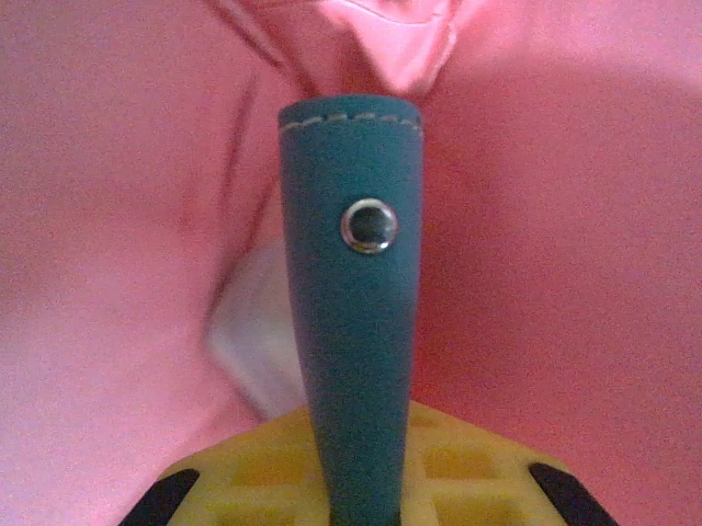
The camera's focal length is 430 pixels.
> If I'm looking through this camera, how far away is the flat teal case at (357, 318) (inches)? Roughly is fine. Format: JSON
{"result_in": 2}
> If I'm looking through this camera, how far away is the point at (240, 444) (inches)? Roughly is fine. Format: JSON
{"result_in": 3}
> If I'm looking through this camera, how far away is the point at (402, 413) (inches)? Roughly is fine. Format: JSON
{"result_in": 2}
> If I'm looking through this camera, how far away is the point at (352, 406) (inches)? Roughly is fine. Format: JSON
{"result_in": 2}
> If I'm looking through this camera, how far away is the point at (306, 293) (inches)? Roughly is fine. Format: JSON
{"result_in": 2}
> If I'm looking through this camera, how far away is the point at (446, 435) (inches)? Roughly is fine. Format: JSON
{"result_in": 3}
